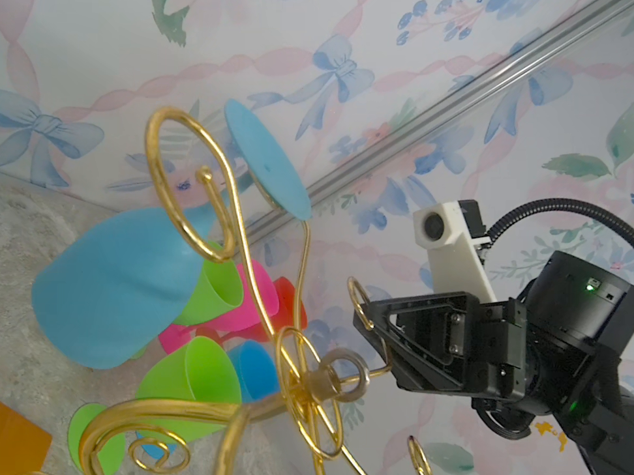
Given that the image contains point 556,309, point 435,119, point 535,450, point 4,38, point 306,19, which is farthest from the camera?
point 435,119

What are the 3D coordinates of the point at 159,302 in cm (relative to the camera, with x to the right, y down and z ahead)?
(-10.1, 3.9, 26.4)

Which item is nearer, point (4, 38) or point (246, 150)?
point (246, 150)

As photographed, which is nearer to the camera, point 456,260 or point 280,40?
point 456,260

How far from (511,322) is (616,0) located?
68.9 cm

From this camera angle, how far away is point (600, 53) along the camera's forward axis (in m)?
0.801

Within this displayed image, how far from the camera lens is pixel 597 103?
0.786m

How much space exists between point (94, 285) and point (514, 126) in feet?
2.518

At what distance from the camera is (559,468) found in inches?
27.43

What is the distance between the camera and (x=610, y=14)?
0.790 m

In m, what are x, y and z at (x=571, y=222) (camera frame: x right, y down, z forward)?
(0.391, -0.018, 0.764)

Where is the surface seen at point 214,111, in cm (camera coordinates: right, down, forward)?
(-14.8, -16.3, 60.8)

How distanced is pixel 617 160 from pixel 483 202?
189mm

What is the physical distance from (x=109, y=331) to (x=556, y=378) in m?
0.336

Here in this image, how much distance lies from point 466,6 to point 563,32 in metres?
0.235

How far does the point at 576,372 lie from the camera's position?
0.360m

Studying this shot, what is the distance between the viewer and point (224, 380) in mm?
431

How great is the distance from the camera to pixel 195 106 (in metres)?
0.580

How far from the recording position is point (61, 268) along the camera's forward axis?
0.249 metres

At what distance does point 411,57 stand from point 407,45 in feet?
0.098

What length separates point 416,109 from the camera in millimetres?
840

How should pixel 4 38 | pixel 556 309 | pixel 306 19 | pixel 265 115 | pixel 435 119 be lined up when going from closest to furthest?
pixel 556 309 < pixel 4 38 < pixel 306 19 < pixel 265 115 < pixel 435 119
